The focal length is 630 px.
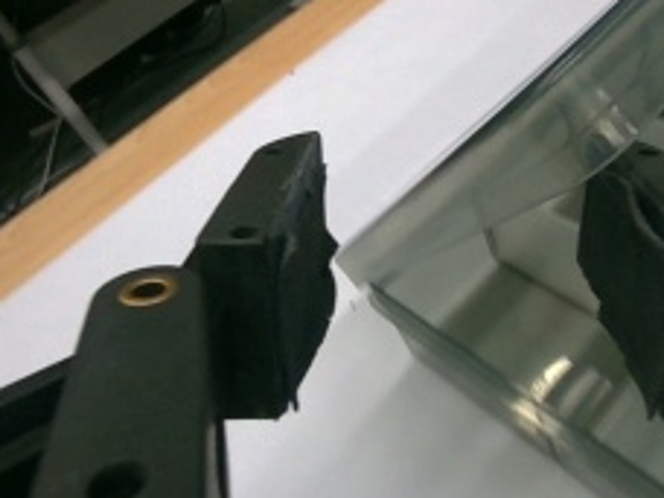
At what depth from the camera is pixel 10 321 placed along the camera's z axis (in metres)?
0.309

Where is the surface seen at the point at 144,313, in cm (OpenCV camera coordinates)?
(-2.1, 0.7, 7.6)

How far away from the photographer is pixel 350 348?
22.8cm

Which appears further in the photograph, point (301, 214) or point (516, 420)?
point (516, 420)

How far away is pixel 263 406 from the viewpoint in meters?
0.089

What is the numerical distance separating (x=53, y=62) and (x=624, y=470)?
1611mm

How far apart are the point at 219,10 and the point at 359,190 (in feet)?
6.616

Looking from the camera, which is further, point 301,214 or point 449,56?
point 449,56

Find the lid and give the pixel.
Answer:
[613, 80]

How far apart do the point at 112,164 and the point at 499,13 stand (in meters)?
0.253

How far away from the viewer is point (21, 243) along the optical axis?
38.6 centimetres

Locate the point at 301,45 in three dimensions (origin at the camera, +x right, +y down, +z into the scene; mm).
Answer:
(-20, -141, 432)

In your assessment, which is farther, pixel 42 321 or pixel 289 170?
pixel 42 321

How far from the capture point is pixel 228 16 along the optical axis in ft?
6.805

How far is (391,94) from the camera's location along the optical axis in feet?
1.052

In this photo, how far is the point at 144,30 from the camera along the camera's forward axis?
1612mm

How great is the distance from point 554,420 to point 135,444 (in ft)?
0.352

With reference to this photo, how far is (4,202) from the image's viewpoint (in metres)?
1.762
